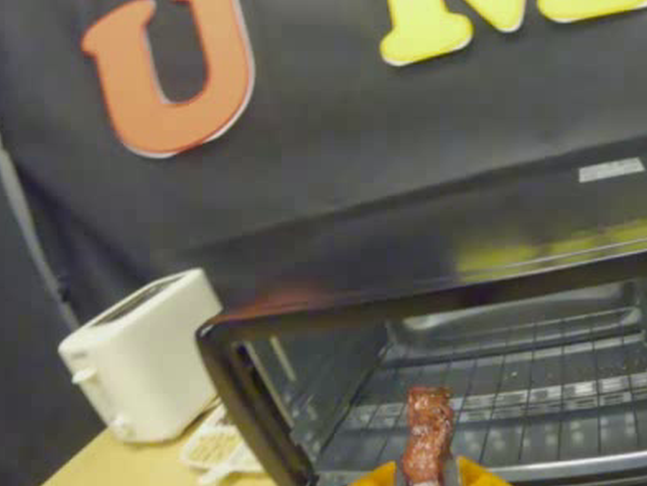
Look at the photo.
depth of pixel column 558, row 244: 26.2 centimetres
pixel column 316, row 425 camera depth: 37.9 centimetres
Distance (pixel column 107, row 109, pixel column 236, row 79): 23.7 centimetres
pixel column 558, row 244 to pixel column 540, row 355 straight line: 20.6 centimetres
